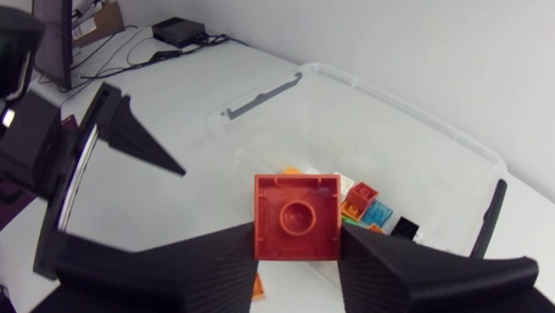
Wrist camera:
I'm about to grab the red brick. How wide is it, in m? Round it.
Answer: 0.03 metres
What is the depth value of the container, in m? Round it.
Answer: 0.30 metres
